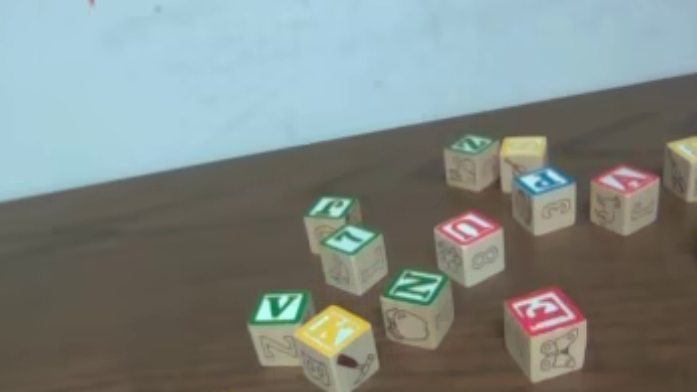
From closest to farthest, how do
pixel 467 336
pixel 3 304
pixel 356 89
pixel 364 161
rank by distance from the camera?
pixel 467 336 → pixel 3 304 → pixel 364 161 → pixel 356 89

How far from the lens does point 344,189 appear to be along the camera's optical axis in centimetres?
52.8

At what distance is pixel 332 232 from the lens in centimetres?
43.4

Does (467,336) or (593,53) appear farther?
(593,53)

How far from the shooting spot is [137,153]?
62.5 cm

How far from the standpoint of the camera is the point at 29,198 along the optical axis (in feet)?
2.082

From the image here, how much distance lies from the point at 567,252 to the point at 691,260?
0.220ft

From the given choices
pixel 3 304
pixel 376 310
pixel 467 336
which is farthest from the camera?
pixel 3 304

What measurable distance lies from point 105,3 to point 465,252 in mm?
386

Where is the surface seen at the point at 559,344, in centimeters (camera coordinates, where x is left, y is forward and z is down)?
(-9.9, 30.7, 7.0)

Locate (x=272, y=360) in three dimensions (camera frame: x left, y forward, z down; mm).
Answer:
(43, 354, 91)

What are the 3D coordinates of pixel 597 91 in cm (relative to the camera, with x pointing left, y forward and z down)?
(-22.5, 61.2, -9.3)

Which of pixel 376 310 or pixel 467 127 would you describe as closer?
pixel 376 310

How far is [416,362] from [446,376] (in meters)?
0.019

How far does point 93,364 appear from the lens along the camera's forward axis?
0.383 meters

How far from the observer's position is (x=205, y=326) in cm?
39.9

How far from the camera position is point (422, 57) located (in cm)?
59.5

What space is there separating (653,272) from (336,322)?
18.4 cm

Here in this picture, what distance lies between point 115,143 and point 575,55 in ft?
1.412

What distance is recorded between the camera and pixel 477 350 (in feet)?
1.120

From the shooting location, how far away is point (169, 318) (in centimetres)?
41.3

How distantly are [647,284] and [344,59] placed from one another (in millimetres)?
330

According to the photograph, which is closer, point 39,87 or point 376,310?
point 376,310
